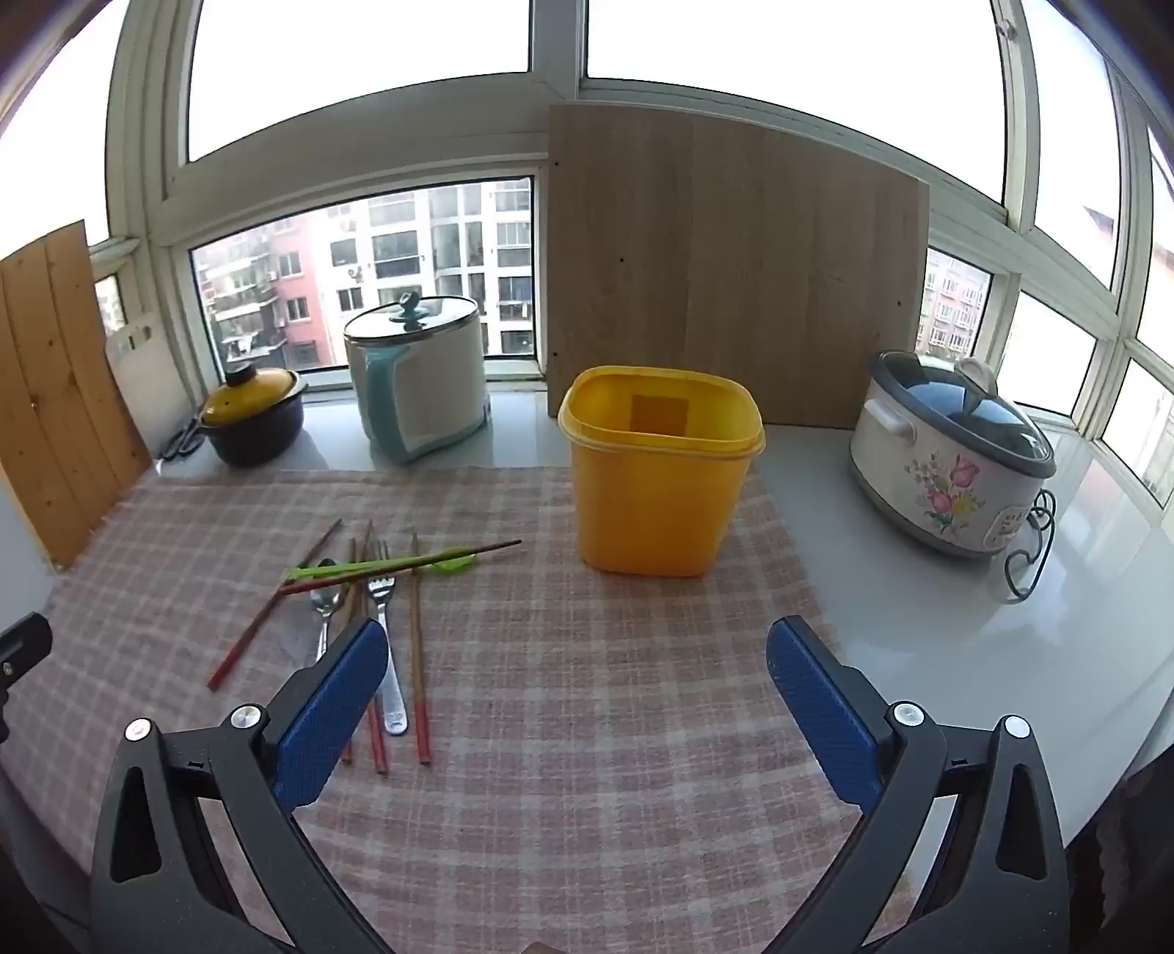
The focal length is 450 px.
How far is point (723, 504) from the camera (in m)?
0.313
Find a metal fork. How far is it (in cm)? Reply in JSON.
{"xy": [381, 588], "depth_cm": 35.1}
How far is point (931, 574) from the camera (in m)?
0.361
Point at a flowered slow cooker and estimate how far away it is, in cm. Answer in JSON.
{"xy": [947, 459], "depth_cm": 32.2}
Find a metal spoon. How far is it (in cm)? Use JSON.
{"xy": [328, 597], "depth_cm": 33.4}
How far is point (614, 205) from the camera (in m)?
0.453
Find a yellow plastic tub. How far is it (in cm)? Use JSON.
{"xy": [662, 445], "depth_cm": 27.7}
